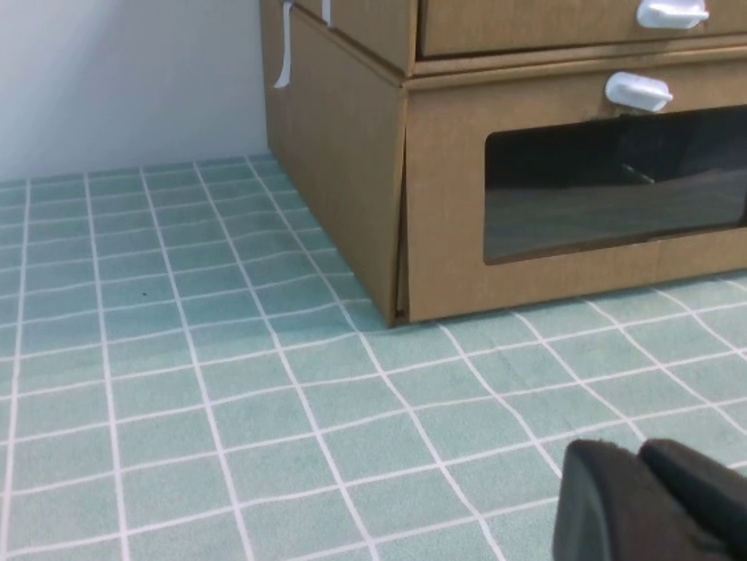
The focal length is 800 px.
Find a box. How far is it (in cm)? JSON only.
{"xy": [405, 32], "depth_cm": 40.1}
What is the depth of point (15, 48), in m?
0.660
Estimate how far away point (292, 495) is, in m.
0.360
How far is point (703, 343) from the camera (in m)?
0.459
